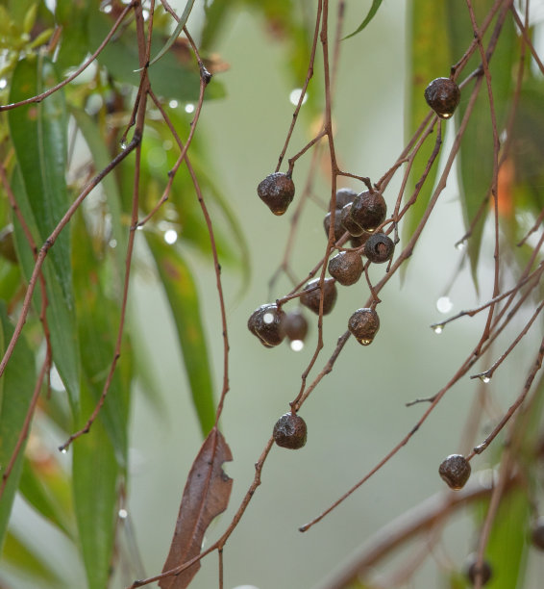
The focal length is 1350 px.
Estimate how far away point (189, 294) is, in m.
0.362
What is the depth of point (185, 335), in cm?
35.7
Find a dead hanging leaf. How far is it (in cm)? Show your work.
Location: (199, 508)
Edge pixels: (172, 587), (222, 435)
Span in the image = sqrt((222 - 172)**2 + (587 - 435)**2) = 160 px
True span ~ 3.0 cm
Depth = focal length * true span / span in the image = 1350 * 3.0 / 160 = 25.3 cm
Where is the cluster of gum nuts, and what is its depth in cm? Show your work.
Location: (340, 266)
Edge pixels: (274, 439), (438, 78)
Span in the image = sqrt((438 - 274)**2 + (439 - 78)**2) = 397 px
True span ~ 7.0 cm
Depth = focal length * true span / span in the image = 1350 * 7.0 / 397 = 23.8 cm
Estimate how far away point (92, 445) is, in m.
0.331
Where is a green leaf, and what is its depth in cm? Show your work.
Location: (45, 204)
Edge pixels: (28, 60), (74, 409)
Span in the image = sqrt((74 - 28)**2 + (409 - 60)**2) = 352 px
True span ~ 7.5 cm
Depth = focal length * true span / span in the image = 1350 * 7.5 / 352 = 28.8 cm
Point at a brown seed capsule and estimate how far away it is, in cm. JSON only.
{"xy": [277, 192], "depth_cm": 24.3}
